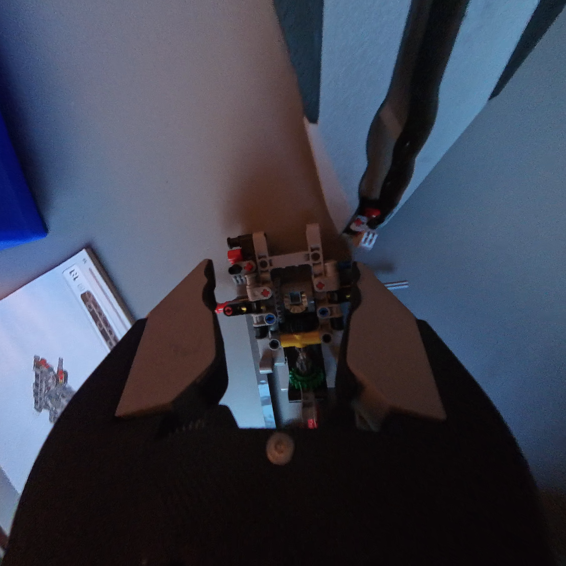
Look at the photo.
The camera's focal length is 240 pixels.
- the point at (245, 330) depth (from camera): 6.9 inches
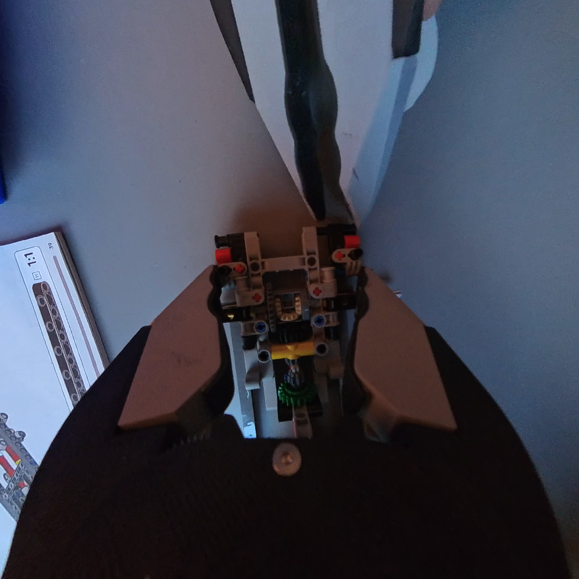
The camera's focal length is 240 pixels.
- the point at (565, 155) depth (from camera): 5.7 inches
